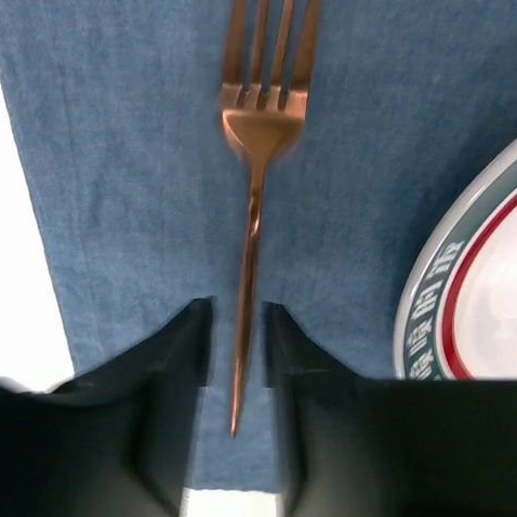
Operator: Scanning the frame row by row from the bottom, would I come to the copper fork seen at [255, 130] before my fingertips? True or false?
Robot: False.
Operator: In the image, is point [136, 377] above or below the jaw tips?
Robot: Below.
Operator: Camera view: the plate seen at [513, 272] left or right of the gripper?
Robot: Right.
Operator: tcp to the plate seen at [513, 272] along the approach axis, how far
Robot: 18 mm.
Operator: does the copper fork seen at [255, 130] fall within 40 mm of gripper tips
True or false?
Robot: False.
